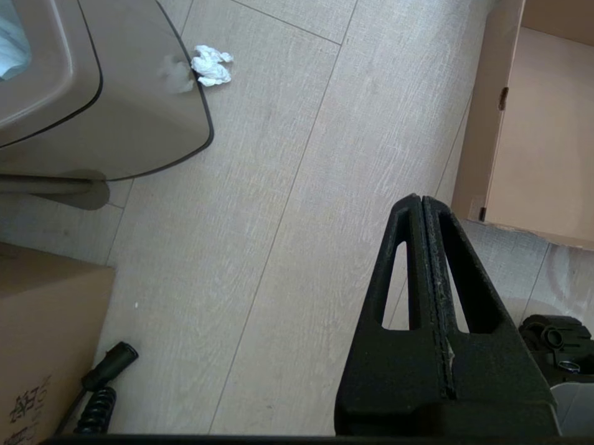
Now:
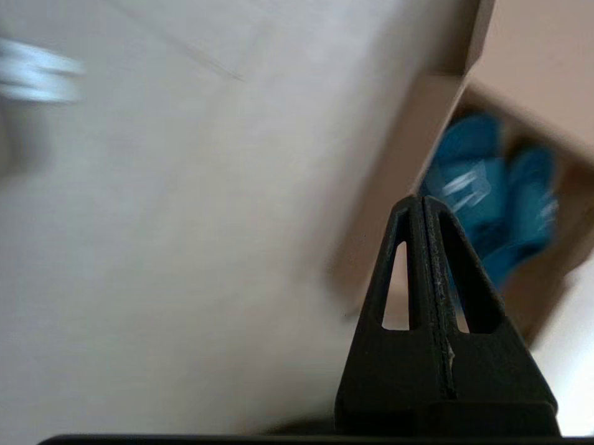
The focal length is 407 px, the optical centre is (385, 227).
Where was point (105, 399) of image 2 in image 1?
[286, 350]
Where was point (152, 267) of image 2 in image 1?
[318, 216]
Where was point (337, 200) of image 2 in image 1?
[465, 143]
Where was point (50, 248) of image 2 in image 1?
[246, 199]
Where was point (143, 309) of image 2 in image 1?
[312, 257]
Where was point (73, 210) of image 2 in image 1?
[261, 167]
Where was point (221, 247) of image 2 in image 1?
[371, 194]
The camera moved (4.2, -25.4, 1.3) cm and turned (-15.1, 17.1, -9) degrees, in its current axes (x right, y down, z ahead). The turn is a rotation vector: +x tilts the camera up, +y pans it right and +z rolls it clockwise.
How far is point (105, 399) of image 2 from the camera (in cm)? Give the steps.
Match in image 1: (286, 350)
Lens distortion: small
Without the rotation = (286, 350) rotated by (15.1, -17.1, 9) degrees = (138, 219)
Parallax in y = 219 - 399 = -180 px
Pixels from centre = 219 - 227 = -8 px
Depth = (focal length × move down - pixels from centre × move ahead) / parallax = (407 × (-25.4) - (-8) × 1.3) / (-180) = (-10337.8 - (-10.4)) / (-180) = -10327.4 / (-180) = 57.4 cm
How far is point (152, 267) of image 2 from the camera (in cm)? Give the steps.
Match in image 1: (318, 216)
Lens distortion: small
Without the rotation = (318, 216) rotated by (15.1, -17.1, 9) degrees = (188, 75)
Parallax in y = 75 - 267 = -192 px
Pixels from centre = 75 - 227 = -152 px
Depth = (focal length × move down - pixels from centre × move ahead) / parallax = (407 × (-25.4) - (-152) × 1.3) / (-192) = (-10337.8 - (-197.6)) / (-192) = -10140.2 / (-192) = 52.8 cm
